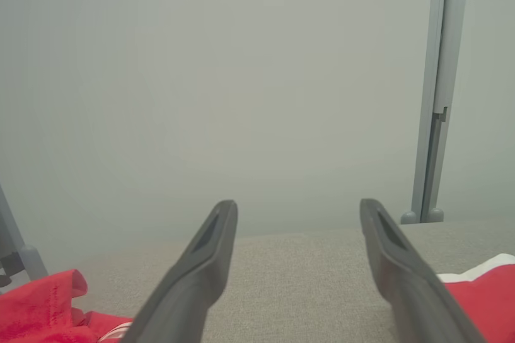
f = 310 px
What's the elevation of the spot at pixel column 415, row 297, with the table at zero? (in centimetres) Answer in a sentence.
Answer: The spot at pixel column 415, row 297 is 19 cm above the table.
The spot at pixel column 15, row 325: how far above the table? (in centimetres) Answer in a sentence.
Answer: The spot at pixel column 15, row 325 is 6 cm above the table.
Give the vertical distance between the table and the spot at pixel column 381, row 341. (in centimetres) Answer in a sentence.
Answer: The spot at pixel column 381, row 341 is 0 cm above the table.
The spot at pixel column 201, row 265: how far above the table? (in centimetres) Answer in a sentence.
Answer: Relative to the table, the height of the spot at pixel column 201, row 265 is 19 cm.
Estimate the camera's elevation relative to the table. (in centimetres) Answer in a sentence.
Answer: The lens's height over the table is 23 cm.
